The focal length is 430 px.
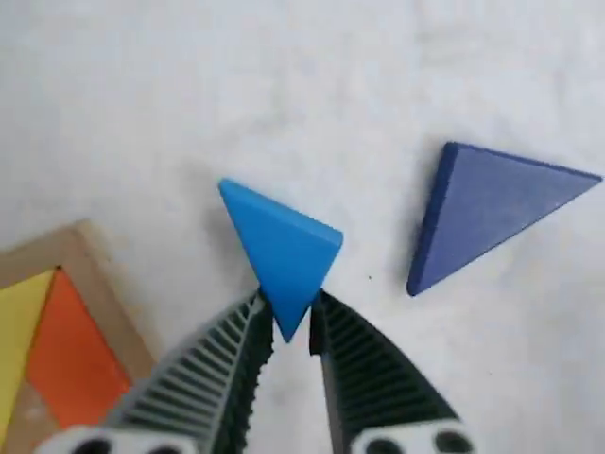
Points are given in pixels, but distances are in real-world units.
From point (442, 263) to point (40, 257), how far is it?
0.377ft

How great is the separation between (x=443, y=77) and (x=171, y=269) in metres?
0.091

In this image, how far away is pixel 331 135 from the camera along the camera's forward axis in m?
0.115

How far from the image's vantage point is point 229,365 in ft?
0.320

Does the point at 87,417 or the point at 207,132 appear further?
the point at 87,417

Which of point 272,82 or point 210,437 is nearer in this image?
point 210,437

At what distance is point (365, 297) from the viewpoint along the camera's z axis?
132 millimetres

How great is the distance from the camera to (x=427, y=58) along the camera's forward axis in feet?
0.359

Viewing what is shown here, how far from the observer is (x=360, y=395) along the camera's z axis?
91 mm

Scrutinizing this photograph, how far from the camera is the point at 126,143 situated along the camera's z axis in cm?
11.4

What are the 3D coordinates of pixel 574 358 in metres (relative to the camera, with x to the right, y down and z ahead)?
(0.092, 0.045, 0.141)

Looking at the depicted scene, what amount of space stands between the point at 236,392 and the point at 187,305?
4.4 cm

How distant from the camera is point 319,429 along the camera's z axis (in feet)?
0.480

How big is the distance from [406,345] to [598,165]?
0.076 meters

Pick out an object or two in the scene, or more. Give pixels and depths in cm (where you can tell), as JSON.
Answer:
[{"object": "dark triangle", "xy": [487, 213], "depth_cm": 12.1}, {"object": "blue triangle", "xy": [282, 248]}, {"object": "tray", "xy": [99, 278], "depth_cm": 12.4}, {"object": "counter", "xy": [285, 85], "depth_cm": 11.1}]

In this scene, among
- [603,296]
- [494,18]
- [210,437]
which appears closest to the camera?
[210,437]

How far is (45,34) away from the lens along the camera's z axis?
105mm

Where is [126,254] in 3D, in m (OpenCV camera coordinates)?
(-0.048, 0.009, 0.124)
